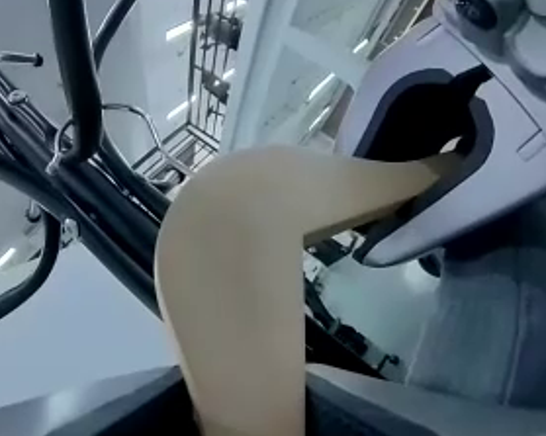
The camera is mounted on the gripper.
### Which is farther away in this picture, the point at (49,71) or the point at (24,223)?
the point at (24,223)

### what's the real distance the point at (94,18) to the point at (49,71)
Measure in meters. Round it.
1.1 m

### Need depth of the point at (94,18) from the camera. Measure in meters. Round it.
3.6 m

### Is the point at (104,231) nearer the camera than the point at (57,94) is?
yes

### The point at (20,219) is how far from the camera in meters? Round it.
4.7 m

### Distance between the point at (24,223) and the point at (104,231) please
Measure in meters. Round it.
6.8 m

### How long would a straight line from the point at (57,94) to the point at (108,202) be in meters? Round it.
5.8 m

